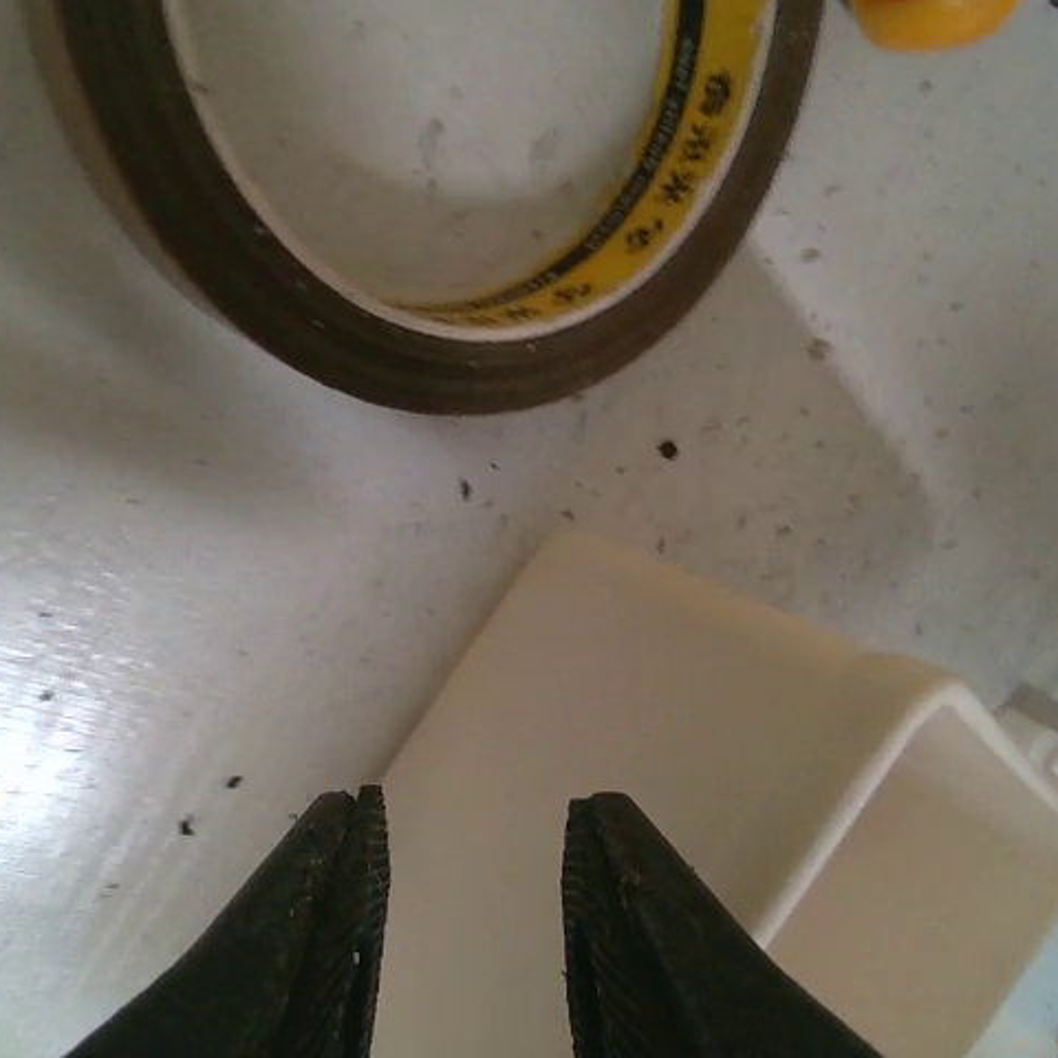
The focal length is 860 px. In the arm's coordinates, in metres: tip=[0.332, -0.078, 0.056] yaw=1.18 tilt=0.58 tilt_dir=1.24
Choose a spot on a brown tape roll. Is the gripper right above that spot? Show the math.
Brown tape roll: pixel (422, 243)
Where the gripper would land: (310, 648)
Error right in the picture ≈ 0.021 m
Error up in the picture ≈ 0.059 m
Picture right, in the arm's axes = (cos(yaw), sin(yaw)) = (cos(1.18), sin(1.18)) = (0.381, 0.925)
Picture up, in the arm's axes = (-sin(yaw), cos(yaw)) = (-0.925, 0.381)
Move = error right × picture right + error up × picture up = 0.021 × (0.381, 0.925) + 0.059 × (-0.925, 0.381) = (-0.047, 0.042) m
Goal = tip + move = (0.332, -0.078) + (-0.047, 0.042) = (0.285, -0.036) m
Distance to move = √((-0.047)² + 0.042²) = 0.063 m
Lined up (within 0.02 m)? 0.063 ≥ 0.02, so no
